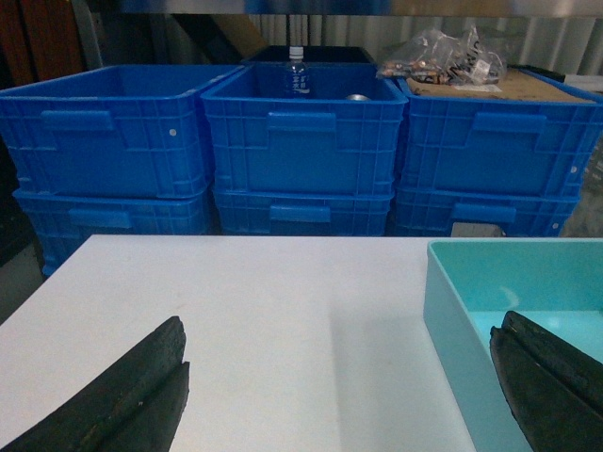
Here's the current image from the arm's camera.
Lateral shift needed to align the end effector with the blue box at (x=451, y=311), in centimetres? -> 12.3 centimetres right
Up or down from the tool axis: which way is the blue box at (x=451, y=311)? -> down
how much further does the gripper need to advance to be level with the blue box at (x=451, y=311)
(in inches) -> ~7.6 inches
